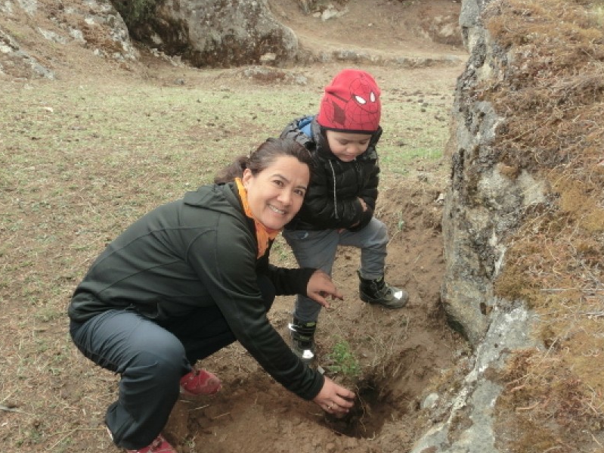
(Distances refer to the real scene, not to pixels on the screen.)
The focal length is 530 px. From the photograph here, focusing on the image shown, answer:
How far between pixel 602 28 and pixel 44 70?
8.76 m

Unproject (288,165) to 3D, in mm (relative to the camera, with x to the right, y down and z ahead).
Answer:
(-65, -290, 2510)

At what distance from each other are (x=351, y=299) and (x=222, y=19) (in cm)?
1118

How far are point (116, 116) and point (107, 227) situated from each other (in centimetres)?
337

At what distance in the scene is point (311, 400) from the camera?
8.49ft

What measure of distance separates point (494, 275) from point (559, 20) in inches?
90.8

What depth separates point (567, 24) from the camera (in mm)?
3876

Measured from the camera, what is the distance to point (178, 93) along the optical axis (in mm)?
9928

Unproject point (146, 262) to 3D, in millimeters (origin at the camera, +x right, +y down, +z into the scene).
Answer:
(-747, 174, 2513)

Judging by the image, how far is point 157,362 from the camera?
2.29m

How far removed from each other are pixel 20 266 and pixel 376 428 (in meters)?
2.97

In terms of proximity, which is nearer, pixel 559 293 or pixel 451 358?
pixel 559 293

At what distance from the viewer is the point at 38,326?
11.6 feet

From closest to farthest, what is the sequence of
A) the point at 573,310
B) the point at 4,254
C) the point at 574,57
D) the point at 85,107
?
the point at 573,310, the point at 574,57, the point at 4,254, the point at 85,107

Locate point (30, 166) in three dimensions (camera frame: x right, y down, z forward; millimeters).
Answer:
(-2888, -635, 5582)

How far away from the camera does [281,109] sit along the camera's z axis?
901 cm

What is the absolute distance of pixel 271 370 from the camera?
95.6 inches

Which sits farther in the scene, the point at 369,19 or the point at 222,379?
the point at 369,19

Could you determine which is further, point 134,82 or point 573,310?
point 134,82

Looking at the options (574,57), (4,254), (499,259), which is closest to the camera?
(499,259)

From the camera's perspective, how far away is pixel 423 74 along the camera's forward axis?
14.3 meters

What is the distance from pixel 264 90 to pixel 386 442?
10002 millimetres

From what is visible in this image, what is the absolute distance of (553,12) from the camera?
4215mm
